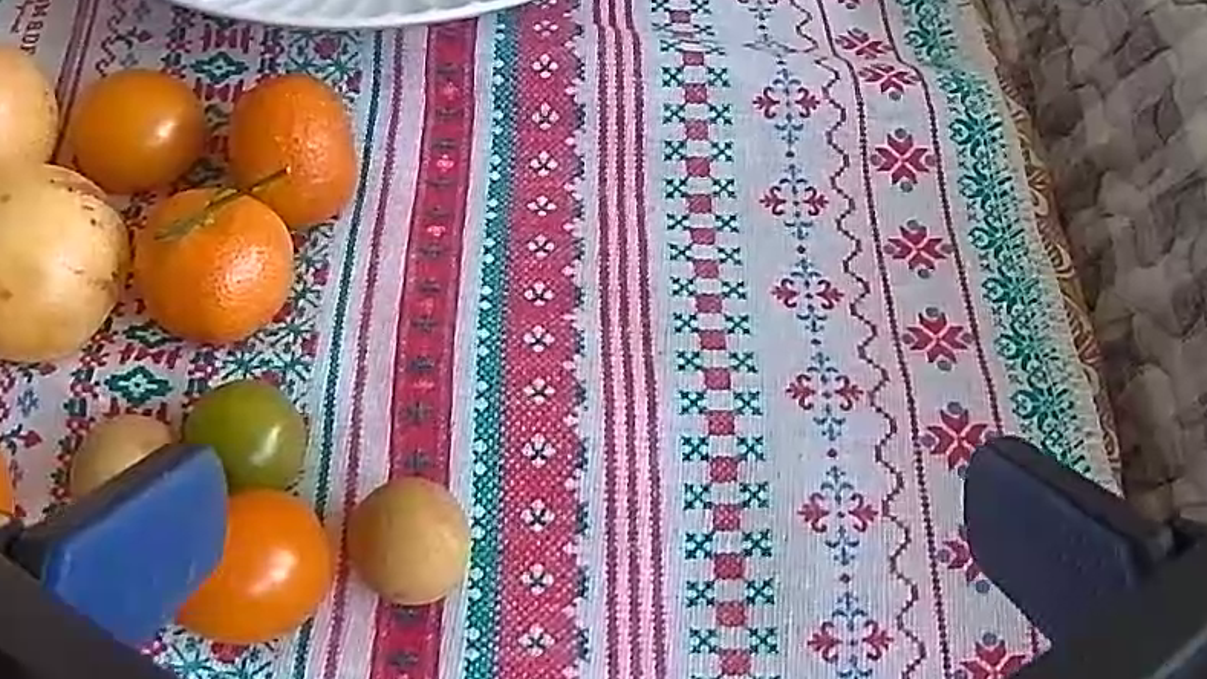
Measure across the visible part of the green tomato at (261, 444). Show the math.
Real size ≈ 2.6 cm
Edge pixels: (209, 391), (296, 479)
Apparent size = √((296 − 209)² + (479 − 391)²) = 124 px
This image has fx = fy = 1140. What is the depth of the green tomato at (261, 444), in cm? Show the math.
Depth = focal length × real size ÷ apparent size = 1140 × 2.6 ÷ 124 = 23.9 cm
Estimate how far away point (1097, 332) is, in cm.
29.6
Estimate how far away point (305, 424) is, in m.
0.240
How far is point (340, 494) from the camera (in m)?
0.243
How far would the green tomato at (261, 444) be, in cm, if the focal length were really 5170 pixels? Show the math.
Depth = focal length × real size ÷ apparent size = 5170 × 2.6 ÷ 124 = 108.4 cm
